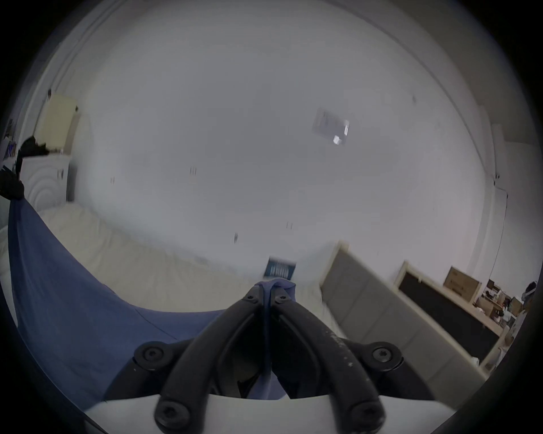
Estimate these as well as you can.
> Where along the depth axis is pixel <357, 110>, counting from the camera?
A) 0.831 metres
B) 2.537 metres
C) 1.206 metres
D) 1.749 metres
A
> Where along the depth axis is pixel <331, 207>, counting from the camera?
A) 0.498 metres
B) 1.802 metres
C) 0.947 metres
C
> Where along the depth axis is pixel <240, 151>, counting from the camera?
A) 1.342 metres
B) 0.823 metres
B
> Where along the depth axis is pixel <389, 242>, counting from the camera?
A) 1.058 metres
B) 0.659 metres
A
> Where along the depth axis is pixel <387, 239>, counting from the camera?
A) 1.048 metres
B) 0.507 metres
A
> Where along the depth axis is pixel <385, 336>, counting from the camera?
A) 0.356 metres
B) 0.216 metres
A
